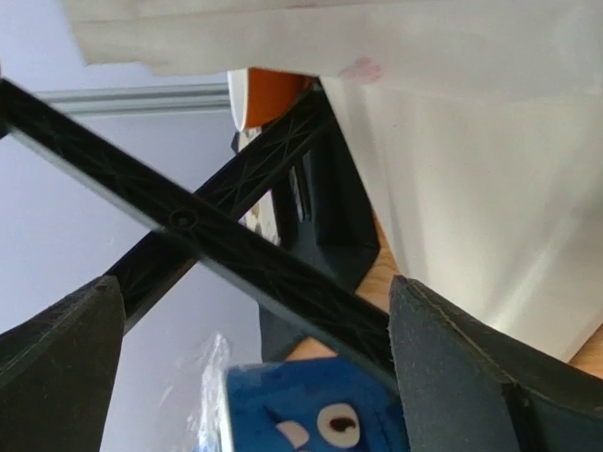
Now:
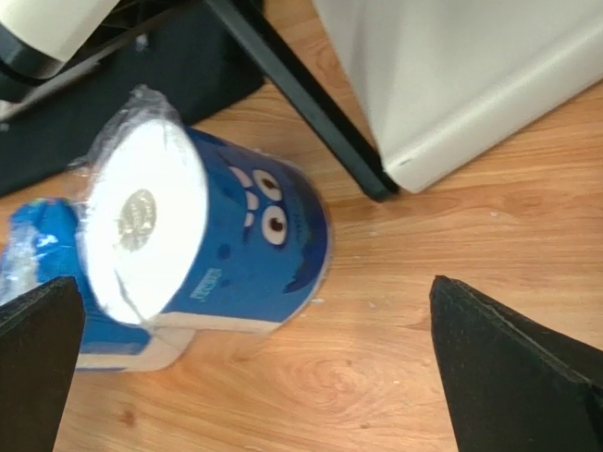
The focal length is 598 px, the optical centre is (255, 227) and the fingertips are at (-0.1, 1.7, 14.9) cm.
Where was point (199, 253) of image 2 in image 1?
out of view
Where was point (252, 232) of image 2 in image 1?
out of view
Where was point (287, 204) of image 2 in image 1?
[370, 444]
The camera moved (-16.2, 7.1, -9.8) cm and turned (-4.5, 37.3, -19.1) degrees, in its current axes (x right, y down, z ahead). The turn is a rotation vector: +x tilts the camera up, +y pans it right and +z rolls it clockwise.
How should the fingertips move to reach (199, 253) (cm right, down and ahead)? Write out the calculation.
Match in image 1: out of view, so can't triangulate
Estimated depth ≈ 28.5 cm
Right of the camera = (x - centre x) · depth / focal length = (199 - 255) · 28.5 / 598 = -2.7 cm
Down from the camera = (y - centre y) · depth / focal length = (253 - 227) · 28.5 / 598 = 1.2 cm
From the fingertips = (right, down, depth) - fingertips = (-2.7, 1.2, 28.5) - (-0.1, 1.7, 14.9) = (-2.6, -0.5, 13.6) cm
Between the fingers? no
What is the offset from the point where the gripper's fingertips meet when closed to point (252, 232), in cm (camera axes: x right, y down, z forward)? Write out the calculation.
Match in image 1: out of view, so can't triangulate
Estimated depth ≈ 30.6 cm
Right of the camera = (x - centre x) · depth / focal length = (252 - 255) · 30.6 / 598 = -0.2 cm
Down from the camera = (y - centre y) · depth / focal length = (232 - 227) · 30.6 / 598 = 0.3 cm
From the fingertips = (right, down, depth) - fingertips = (-0.2, 0.3, 30.6) - (-0.1, 1.7, 14.9) = (-0.1, -1.4, 15.7) cm
Between the fingers? no
